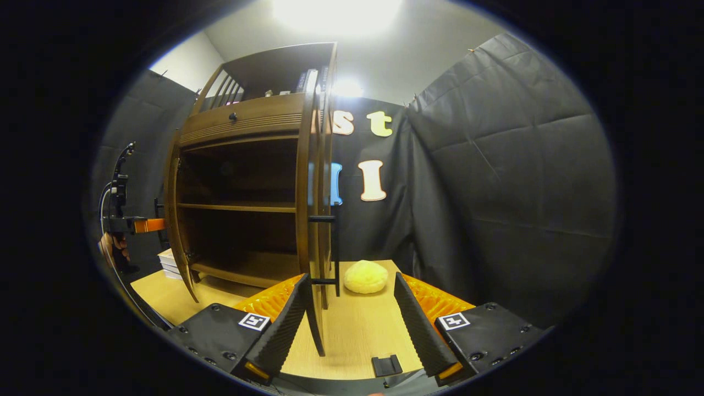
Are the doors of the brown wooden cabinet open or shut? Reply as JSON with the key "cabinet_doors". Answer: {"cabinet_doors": "open"}
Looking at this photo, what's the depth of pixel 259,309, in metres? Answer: 0.077 meters
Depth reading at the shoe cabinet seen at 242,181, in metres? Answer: 0.693 meters
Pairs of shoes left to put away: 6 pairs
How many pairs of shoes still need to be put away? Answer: There are 6 pairs of shoes left to put away.
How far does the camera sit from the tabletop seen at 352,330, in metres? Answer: 0.373 meters
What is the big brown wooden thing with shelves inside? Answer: A wooden cabinet
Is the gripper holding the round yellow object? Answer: No, the yellow object is resting on the table beyond the gripper.
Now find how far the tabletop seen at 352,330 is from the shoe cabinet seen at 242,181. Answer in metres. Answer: 0.789 meters
